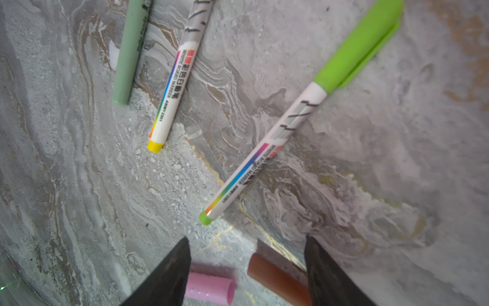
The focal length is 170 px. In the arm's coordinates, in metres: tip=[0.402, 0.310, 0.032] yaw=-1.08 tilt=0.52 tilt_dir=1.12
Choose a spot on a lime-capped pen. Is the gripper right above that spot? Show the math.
Lime-capped pen: pixel (265, 159)
Spot straight below the gripper: (252, 232)
Gap right in the image ~ 0.011 m
Gap up in the image ~ 0.045 m
Image right, in the arm's axes = (cos(yaw), sin(yaw)) = (cos(-1.08), sin(-1.08)) = (0.471, -0.882)
Image up, in the arm's axes = (-sin(yaw), cos(yaw)) = (0.882, 0.471)
Move = gap right * image right + gap up * image up = 0.011 * (0.471, -0.882) + 0.045 * (0.882, 0.471) = (0.045, 0.011) m
New position = tip + move = (0.402, 0.310) + (0.045, 0.011) = (0.447, 0.321) m
Length of the move = sqrt(0.045**2 + 0.011**2) = 0.046 m
Lined up (within 0.02 m)? 0.046 >= 0.02, so no
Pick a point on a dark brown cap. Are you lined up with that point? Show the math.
Dark brown cap: pixel (277, 278)
Spot straight below the gripper: (252, 232)
Gap right in the image ~ 0.018 m
Gap up in the image ~ -0.020 m
Image right, in the arm's axes = (cos(yaw), sin(yaw)) = (cos(-1.08), sin(-1.08)) = (0.471, -0.882)
Image up, in the arm's axes = (-sin(yaw), cos(yaw)) = (0.882, 0.471)
Move = gap right * image right + gap up * image up = 0.018 * (0.471, -0.882) + (-0.020) * (0.882, 0.471) = (-0.009, -0.025) m
New position = tip + move = (0.402, 0.310) + (-0.009, -0.025) = (0.393, 0.285) m
Length of the move = sqrt((-0.009)**2 + (-0.025)**2) = 0.027 m
Lined up (within 0.02 m)? 0.027 >= 0.02, so no
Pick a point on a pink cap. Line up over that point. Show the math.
Pink cap: pixel (208, 289)
Spot straight below the gripper: (252, 232)
Gap right in the image ~ -0.026 m
Gap up in the image ~ -0.034 m
Image right, in the arm's axes = (cos(yaw), sin(yaw)) = (cos(-1.08), sin(-1.08)) = (0.471, -0.882)
Image up, in the arm's axes = (-sin(yaw), cos(yaw)) = (0.882, 0.471)
Move = gap right * image right + gap up * image up = -0.026 * (0.471, -0.882) + (-0.034) * (0.882, 0.471) = (-0.042, 0.007) m
New position = tip + move = (0.402, 0.310) + (-0.042, 0.007) = (0.360, 0.317) m
Length of the move = sqrt((-0.042)**2 + 0.007**2) = 0.043 m
Already lined up (within 0.02 m)? 0.043 >= 0.02, so no
